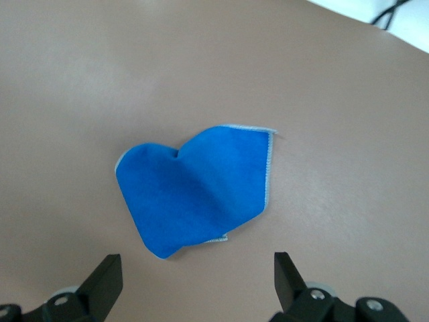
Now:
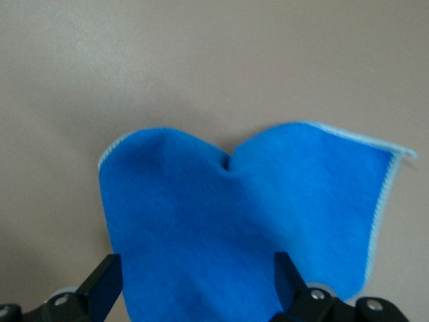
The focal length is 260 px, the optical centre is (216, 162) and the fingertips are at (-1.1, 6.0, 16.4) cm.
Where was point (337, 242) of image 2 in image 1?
[247, 186]
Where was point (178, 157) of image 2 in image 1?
[154, 156]
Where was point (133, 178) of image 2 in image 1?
[134, 173]
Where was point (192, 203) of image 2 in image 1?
[166, 179]
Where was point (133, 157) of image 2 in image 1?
[132, 162]
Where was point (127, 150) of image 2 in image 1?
[128, 159]
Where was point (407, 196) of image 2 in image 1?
[282, 154]
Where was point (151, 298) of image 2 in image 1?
[155, 234]
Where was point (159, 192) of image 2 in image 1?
[149, 177]
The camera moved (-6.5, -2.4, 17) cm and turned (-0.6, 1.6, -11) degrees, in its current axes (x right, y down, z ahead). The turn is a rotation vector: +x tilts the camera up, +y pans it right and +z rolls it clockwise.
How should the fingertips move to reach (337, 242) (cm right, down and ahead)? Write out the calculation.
In image 1: (247, 186)
Lens distortion: small
Without the rotation = (247, 186) rotated by (0.6, -1.6, 11) degrees = (235, 188)
Shift in x = 235 − 337 = -102 px
Pixels from centre = 235 − 216 = 19 px
Depth = (focal length × move right − pixels from centre × move ahead) / shift = (260 × (-6.5) − 19 × 17) / (-102) = (-1690 − 323) / (-102) = -2013 / (-102) = 19.7 cm
Right of the camera = (x − centre x) × depth / focal length = (337 − 216) × 19.7 / 260 = 9.2 cm
Down from the camera = (y − centre y) × depth / focal length = (242 − 162) × 19.7 / 260 = 6.1 cm
From the fingertips = (right, down, depth) − fingertips = (9.2, 6.1, 19.7) − (-1.1, 6.0, 16.4) = (10.3, 0.1, 3.3) cm
If I closed now, would that point be between the fingertips? no
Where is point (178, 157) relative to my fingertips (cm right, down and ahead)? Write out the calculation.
In image 1: (154, 156)
Lens distortion: small
Without the rotation = (154, 156) rotated by (0.6, -1.6, 11) degrees = (149, 141)
Shift in x = 149 − 178 = -29 px
Pixels from centre = 149 − 216 = -67 px
Depth = (focal length × move right − pixels from centre × move ahead) / shift = (260 × (-6.5) − (-67) × 17) / (-29) = (-1690 − (-1139)) / (-29) = -551 / (-29) = 19.0 cm
Right of the camera = (x − centre x) × depth / focal length = (178 − 216) × 19.0 / 260 = -2.8 cm
Down from the camera = (y − centre y) × depth / focal length = (157 − 162) × 19.0 / 260 = -0.4 cm
From the fingertips = (right, down, depth) − fingertips = (-2.8, -0.4, 19.0) − (-1.1, 6.0, 16.4) = (-1.7, -6.4, 2.6) cm
If I closed now, would that point be between the fingertips? no
